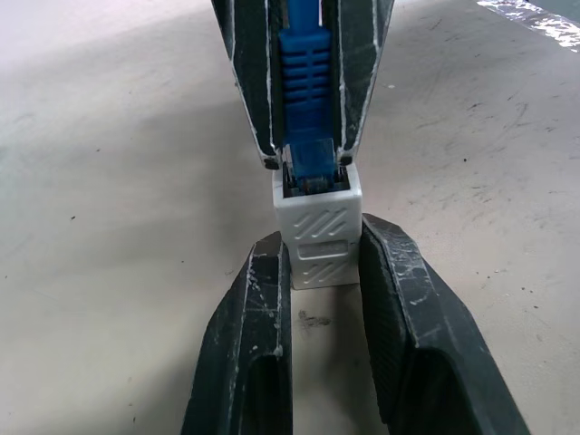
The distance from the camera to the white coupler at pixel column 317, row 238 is 3.4 inches.
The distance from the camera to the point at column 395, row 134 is 5.2 inches.
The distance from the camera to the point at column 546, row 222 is 4.0 inches.
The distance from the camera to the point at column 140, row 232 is 4.7 inches.
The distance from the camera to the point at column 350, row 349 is 3.5 inches.
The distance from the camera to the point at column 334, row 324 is 3.7 inches.
